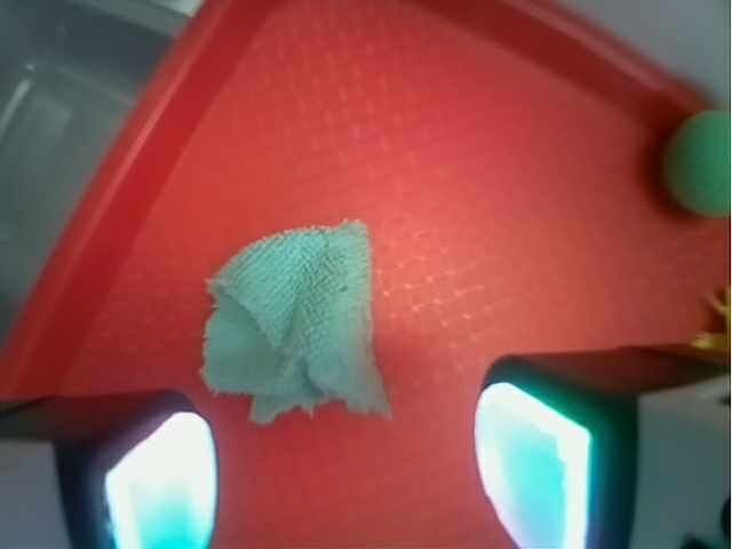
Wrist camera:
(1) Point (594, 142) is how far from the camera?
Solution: 13.7 cm
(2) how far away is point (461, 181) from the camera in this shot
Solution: 13.6 cm
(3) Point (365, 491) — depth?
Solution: 12.5 cm
